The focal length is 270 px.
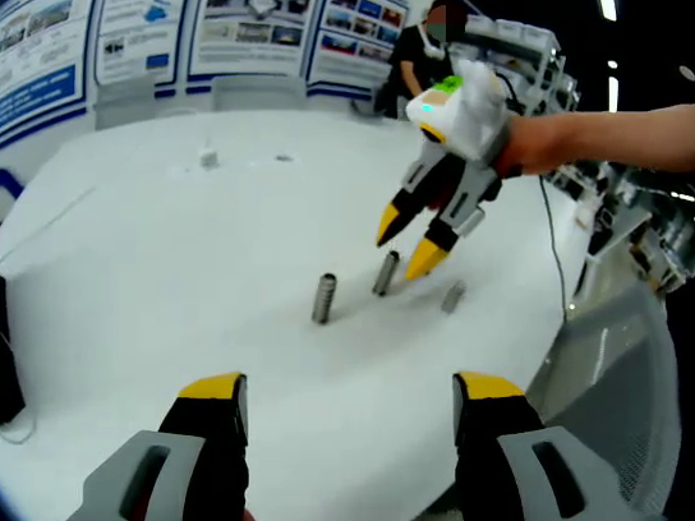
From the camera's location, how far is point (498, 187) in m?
0.211

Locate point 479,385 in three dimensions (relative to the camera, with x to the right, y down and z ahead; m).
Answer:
(0.052, 0.049, 0.089)

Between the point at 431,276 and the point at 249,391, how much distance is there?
261 mm

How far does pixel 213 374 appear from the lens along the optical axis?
19.0cm

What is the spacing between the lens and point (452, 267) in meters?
0.376

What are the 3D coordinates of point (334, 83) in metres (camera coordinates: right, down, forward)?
(-0.121, -1.620, 2.108)

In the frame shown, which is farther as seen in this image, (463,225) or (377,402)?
(463,225)

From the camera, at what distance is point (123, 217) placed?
0.977 ft

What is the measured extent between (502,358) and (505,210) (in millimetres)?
516

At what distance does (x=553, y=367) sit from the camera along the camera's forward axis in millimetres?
269

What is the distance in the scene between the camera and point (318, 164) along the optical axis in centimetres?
56.7

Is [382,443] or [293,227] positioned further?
[293,227]

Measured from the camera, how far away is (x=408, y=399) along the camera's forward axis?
0.695 ft

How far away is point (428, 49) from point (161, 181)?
1.456 meters

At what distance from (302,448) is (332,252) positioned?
0.236 meters

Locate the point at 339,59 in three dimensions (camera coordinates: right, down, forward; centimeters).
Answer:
(-7.1, -180.0, 194.5)

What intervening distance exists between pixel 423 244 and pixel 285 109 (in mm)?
1076

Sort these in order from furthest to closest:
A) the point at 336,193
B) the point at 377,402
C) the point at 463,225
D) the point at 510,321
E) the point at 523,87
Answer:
the point at 523,87
the point at 336,193
the point at 510,321
the point at 463,225
the point at 377,402

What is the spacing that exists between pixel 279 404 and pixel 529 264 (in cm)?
48.6

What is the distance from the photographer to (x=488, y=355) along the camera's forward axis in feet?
0.860

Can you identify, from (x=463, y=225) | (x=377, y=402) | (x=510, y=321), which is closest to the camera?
(x=377, y=402)

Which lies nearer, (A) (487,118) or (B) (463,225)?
(A) (487,118)

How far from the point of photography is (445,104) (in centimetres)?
16.6
